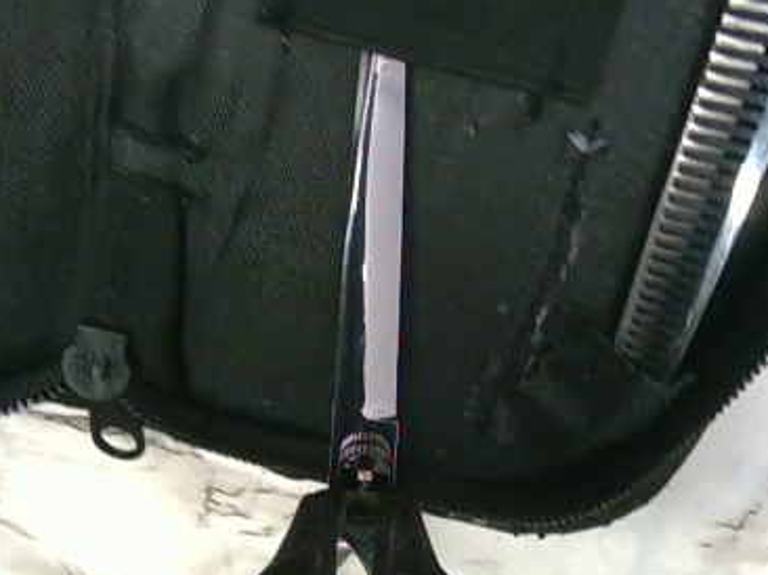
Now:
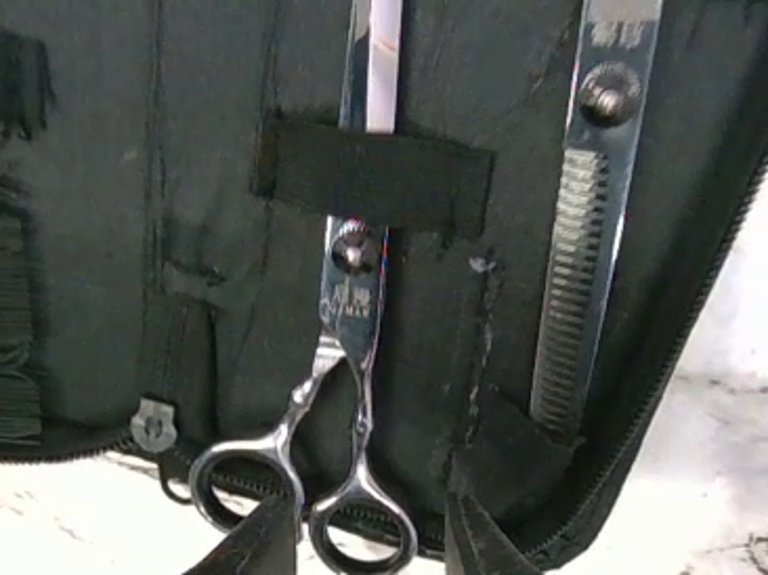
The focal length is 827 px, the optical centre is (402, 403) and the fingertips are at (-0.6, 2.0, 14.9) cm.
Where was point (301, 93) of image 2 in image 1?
out of view
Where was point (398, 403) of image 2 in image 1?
[432, 328]
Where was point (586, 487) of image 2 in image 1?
[681, 434]
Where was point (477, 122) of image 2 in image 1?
out of view
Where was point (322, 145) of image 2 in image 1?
out of view
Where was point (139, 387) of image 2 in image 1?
[73, 309]
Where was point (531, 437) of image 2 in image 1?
[617, 373]
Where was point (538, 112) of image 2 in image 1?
out of view
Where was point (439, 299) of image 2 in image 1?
[515, 187]
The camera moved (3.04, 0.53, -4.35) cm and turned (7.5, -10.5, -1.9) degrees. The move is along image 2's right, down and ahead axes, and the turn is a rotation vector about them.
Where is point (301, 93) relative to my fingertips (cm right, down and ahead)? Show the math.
Match in image 1: out of view, so can't triangulate
Estimated depth ≈ 14.2 cm
Right of the camera = (x - centre x) × depth / focal length = (301 - 402) × 14.2 / 827 = -1.7 cm
Down from the camera = (y - centre y) × depth / focal length = (93 - 403) × 14.2 / 827 = -5.3 cm
From the fingertips = (right, down, depth) - fingertips = (-1.7, -5.3, 14.2) - (-0.6, 2.0, 14.9) = (-1.1, -7.3, -0.7) cm
Between the fingers? no
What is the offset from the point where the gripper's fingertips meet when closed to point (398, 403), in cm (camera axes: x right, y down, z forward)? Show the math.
Match in image 1: (432, 328)
Lens distortion: small
Without the rotation = (432, 328) rotated by (-7.5, 10.5, 1.9) degrees = (587, 440)
Parallax in x = 587 - 398 = 189 px
Pixels from centre = 587 - 402 = 185 px
Depth = (focal length × move right - pixels from centre × move ahead) / parallax = (827 × 3.04 - 185 × (-4.35)) / 189 = (2514.08 - (-804.75)) / 189 = 3318.83 / 189 = 17.6 cm
Right of the camera = (x - centre x) × depth / focal length = (398 - 402) × 17.6 / 827 = -0.1 cm
Down from the camera = (y - centre y) × depth / focal length = (403 - 403) × 17.6 / 827 = 0.0 cm
From the fingertips = (right, down, depth) - fingertips = (-0.1, 0.0, 17.6) - (-0.6, 2.0, 14.9) = (0.5, -2.0, 2.7) cm
Between the fingers? no
